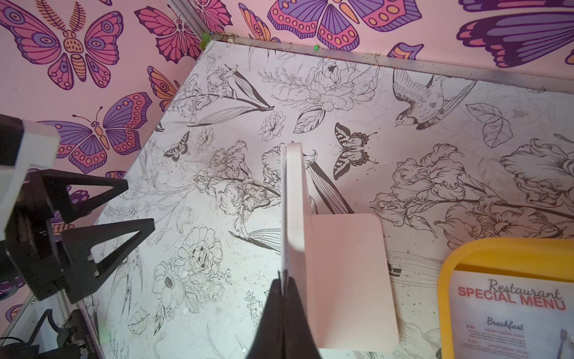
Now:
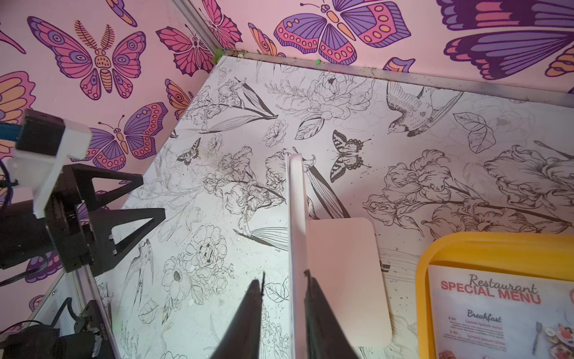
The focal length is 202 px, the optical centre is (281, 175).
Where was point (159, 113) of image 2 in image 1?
[142, 104]
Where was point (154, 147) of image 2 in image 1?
[138, 142]
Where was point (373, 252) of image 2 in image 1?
[383, 255]
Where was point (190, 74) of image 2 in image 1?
[175, 60]
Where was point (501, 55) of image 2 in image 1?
[520, 40]
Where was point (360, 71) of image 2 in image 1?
[362, 58]
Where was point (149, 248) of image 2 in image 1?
[137, 252]
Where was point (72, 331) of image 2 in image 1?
[54, 345]
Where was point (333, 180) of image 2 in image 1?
[336, 178]
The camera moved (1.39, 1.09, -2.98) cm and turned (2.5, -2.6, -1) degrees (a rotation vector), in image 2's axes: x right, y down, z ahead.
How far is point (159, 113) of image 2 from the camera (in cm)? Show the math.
In image 1: (142, 104)
Lens distortion: small
Corrected for the turn = (142, 104) rotated by (-2.5, 2.6, 1) degrees = (158, 113)
Shift in x = 158 - 159 = -1 px, too small to triangulate
Depth ≈ 66.1 cm
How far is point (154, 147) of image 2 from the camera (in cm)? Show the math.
In image 1: (138, 142)
Lens distortion: small
Corrected for the turn = (138, 142) rotated by (-2.5, 2.6, 1) degrees = (153, 150)
Shift in y = 150 - 147 = 3 px, too small to triangulate
Depth ≈ 68.5 cm
